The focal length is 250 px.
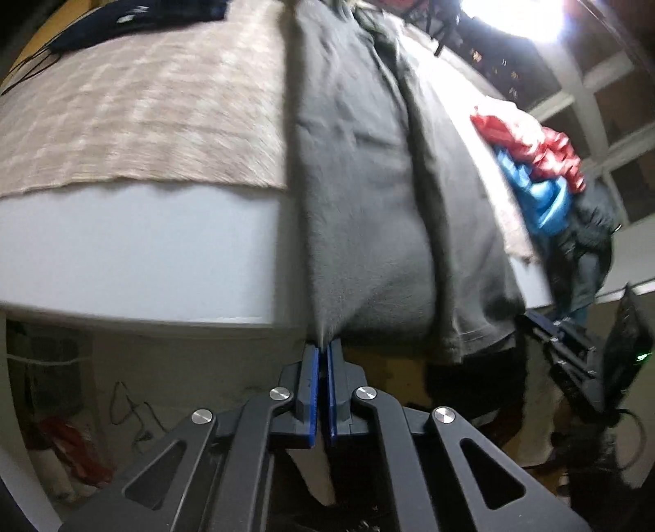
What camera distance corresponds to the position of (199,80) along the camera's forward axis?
11.6 cm

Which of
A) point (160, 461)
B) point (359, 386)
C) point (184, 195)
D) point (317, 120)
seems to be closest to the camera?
point (160, 461)

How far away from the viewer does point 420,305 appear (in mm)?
135

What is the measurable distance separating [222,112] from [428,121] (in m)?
0.175

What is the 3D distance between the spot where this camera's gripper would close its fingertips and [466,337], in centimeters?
9.4

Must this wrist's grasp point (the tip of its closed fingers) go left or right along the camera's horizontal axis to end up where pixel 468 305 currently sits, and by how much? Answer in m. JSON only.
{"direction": "right", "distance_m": 0.102}

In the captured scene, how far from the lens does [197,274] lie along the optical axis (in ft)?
0.335

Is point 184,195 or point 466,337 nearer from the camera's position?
point 184,195

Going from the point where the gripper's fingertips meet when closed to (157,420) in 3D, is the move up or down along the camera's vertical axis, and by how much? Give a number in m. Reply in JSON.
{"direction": "down", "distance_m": 0.454}

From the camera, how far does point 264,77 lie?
0.141 m

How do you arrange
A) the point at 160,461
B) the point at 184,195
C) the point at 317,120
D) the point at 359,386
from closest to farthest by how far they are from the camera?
the point at 160,461
the point at 359,386
the point at 184,195
the point at 317,120

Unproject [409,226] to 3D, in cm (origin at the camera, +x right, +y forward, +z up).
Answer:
(5.5, 15.2, 3.1)

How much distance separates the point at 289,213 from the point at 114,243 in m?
0.090

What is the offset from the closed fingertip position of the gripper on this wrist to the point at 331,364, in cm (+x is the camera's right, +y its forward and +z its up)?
(0.3, -3.8, 0.0)

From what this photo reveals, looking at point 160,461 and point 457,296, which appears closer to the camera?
point 160,461

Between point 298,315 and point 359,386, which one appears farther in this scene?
point 298,315

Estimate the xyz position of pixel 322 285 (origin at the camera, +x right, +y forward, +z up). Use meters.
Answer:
(0.000, 0.113, -0.005)

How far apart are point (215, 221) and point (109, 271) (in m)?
0.058

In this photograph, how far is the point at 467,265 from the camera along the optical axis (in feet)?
0.532

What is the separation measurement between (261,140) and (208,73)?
0.256ft

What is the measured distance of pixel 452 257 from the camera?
0.487ft

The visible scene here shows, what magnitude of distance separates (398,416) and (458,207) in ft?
0.561

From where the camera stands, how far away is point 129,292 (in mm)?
87

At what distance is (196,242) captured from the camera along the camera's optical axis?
10.5cm

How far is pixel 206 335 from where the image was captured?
10.6 cm

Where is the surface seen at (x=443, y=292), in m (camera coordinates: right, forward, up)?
(0.073, 0.141, -0.011)
